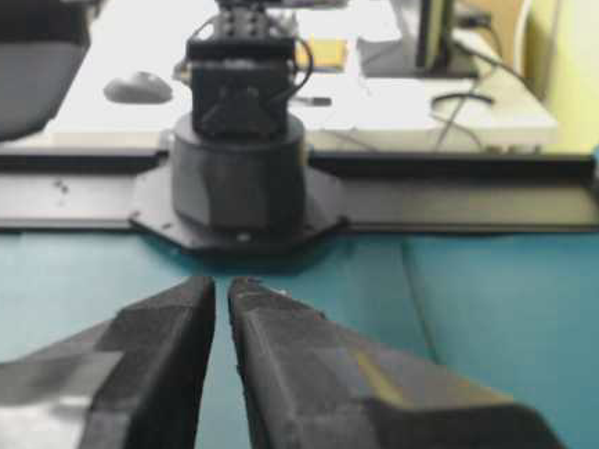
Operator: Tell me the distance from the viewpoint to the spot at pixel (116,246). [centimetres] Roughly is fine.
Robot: Roughly 72 centimetres.
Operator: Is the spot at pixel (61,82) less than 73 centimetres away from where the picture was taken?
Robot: No.
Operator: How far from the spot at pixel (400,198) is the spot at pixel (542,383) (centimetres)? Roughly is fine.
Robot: approx 27 centimetres
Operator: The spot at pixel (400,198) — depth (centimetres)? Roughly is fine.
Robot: The depth is 82 centimetres.
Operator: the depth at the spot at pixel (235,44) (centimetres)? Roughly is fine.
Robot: About 59 centimetres.
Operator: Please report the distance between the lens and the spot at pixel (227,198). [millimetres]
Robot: Roughly 664 millimetres from the viewpoint.
